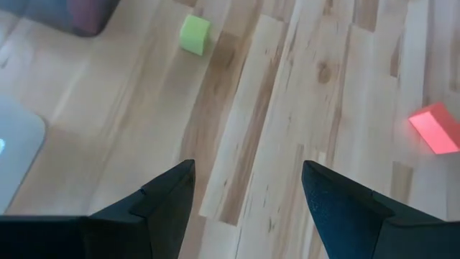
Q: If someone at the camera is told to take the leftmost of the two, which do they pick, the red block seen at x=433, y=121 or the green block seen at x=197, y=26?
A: the green block
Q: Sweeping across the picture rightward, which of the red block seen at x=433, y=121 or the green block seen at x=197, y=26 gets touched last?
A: the red block
